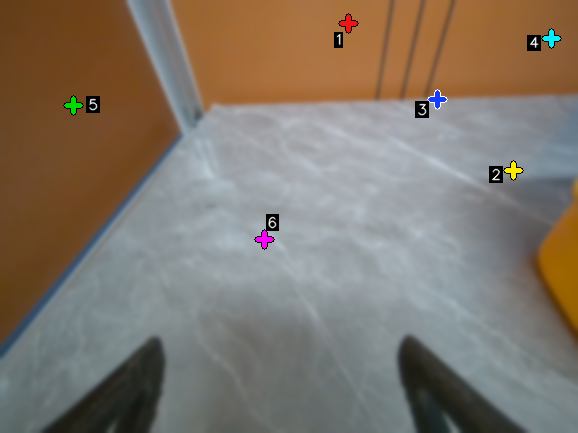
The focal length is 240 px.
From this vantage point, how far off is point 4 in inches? I'd say 12.6 inches.
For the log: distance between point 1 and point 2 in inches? Looks like 10.7 inches.
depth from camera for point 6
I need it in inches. Maybe 9.0 inches.
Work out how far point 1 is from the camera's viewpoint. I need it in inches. Estimated at 13.4 inches.
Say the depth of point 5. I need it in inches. The camera is 11.0 inches from point 5.
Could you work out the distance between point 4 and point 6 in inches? Looks like 17.4 inches.
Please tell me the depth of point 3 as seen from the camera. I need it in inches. Maybe 15.1 inches.
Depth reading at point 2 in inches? About 10.1 inches.
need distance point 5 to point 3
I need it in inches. It comes to 19.7 inches.
